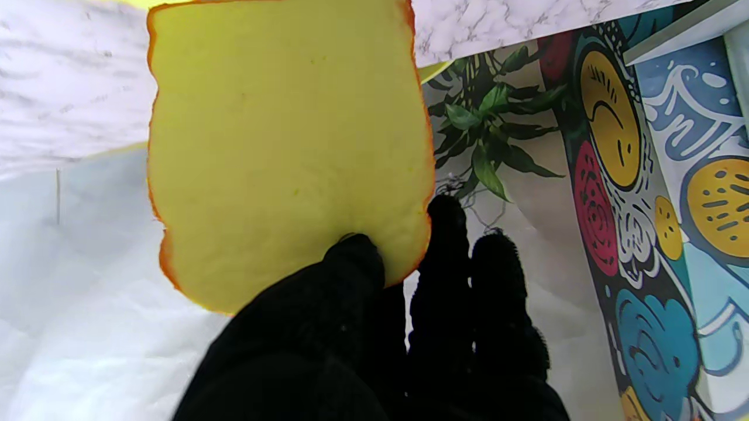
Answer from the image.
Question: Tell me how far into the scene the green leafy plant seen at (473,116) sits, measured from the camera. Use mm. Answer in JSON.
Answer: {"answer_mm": 670}

